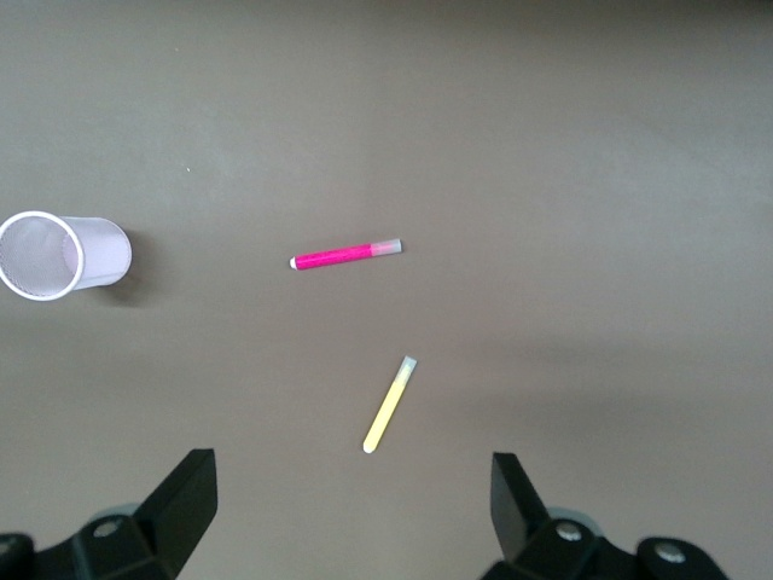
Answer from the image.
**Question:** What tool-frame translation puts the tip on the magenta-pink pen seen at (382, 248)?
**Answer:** 0.6 cm right, then 6.5 cm up, then 40.6 cm forward.

